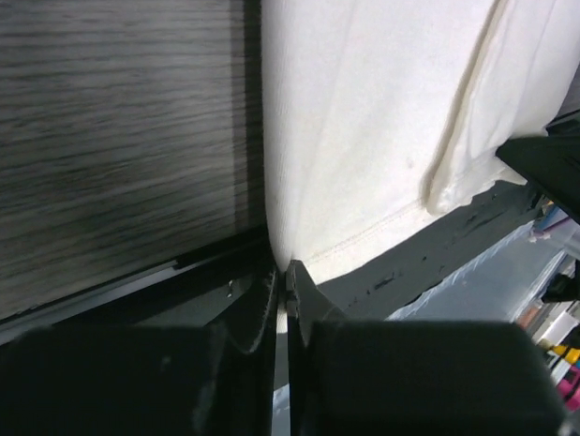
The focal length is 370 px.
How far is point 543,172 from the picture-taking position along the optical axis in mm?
225

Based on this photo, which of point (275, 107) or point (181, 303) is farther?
point (181, 303)

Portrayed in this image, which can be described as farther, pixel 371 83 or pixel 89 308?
pixel 371 83

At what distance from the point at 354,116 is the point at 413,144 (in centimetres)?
4.7

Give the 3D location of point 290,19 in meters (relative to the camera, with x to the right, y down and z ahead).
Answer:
(0.000, -0.051, 0.094)

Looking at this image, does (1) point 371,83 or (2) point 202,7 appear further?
(1) point 371,83

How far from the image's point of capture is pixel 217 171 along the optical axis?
0.108 metres

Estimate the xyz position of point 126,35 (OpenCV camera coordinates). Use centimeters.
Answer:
(-3.4, -3.8, 7.5)

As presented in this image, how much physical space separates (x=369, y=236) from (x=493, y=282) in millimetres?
338

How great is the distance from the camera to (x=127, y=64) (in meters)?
0.078

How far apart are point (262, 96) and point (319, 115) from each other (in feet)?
0.074

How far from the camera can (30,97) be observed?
0.071 metres

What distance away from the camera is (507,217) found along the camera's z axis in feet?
1.058

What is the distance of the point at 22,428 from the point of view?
28 mm

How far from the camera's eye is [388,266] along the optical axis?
0.217m

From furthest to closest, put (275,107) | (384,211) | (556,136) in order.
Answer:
(556,136)
(384,211)
(275,107)

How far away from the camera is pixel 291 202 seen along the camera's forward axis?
0.423 feet

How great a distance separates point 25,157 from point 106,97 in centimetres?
2.1

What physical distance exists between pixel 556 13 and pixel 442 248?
14.8 centimetres

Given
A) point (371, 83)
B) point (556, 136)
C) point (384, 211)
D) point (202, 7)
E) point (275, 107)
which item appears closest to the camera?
point (202, 7)

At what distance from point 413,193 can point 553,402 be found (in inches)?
6.45

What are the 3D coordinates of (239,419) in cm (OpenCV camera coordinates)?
(-0.7, 2.9, 5.2)

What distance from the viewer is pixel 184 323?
13.3 cm
